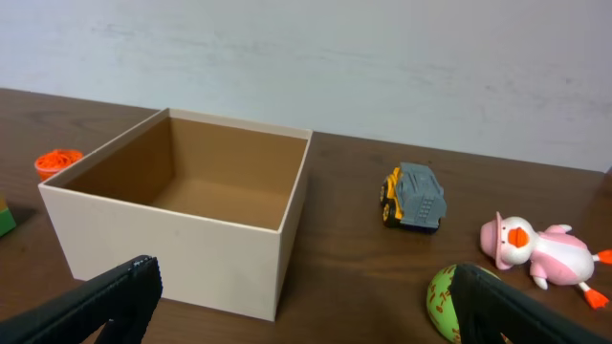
If the image is split into two equal columns numbered 0 and 1 from the right, which holds the toy truck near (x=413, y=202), column 1 or column 0?
A: column 1
B: column 0
B
Suppose a tracker confused the two and placed the orange toy at the toy truck's location. In the image, is its error toward the left or right?
A: left
B: right
B
Which direction, right or left, do you sweep the orange toy to get it closer to the gripper, as the camera sees it?
A: left
B: right
B
